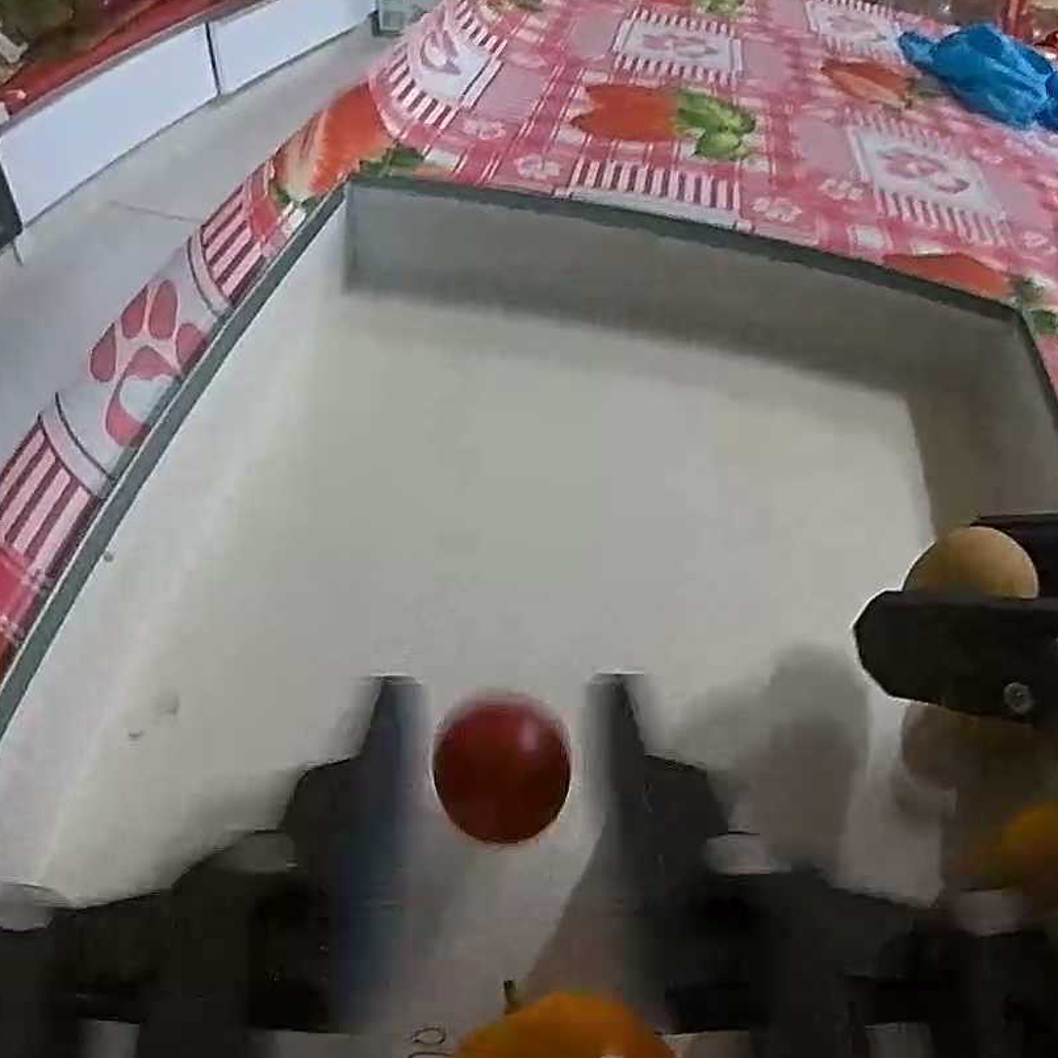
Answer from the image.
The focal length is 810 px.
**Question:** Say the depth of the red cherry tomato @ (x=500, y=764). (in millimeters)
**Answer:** The camera is 116 mm from the red cherry tomato @ (x=500, y=764).

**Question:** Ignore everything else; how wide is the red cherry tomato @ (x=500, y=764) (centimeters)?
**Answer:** Around 2.1 cm across.

